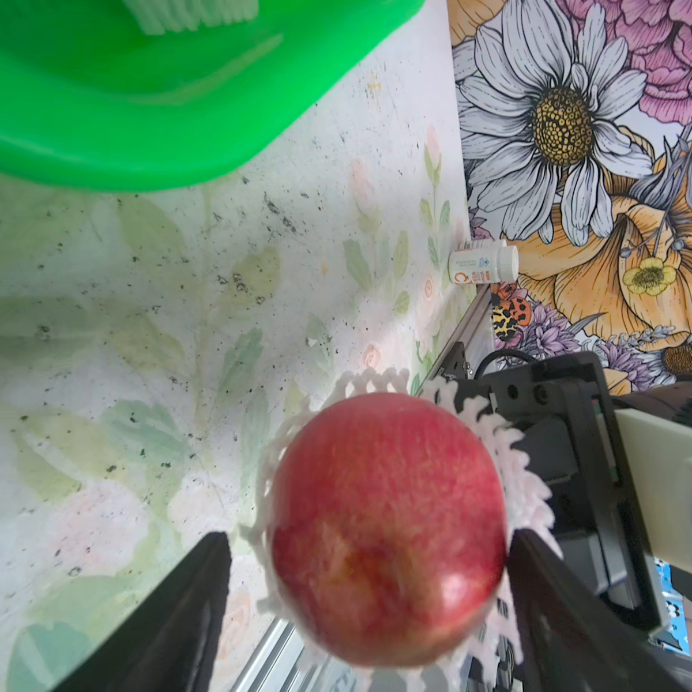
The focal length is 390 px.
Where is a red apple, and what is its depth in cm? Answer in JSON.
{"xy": [387, 522], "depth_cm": 8.4}
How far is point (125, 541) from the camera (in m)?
0.163
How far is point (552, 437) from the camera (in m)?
0.155
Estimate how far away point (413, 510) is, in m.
0.085
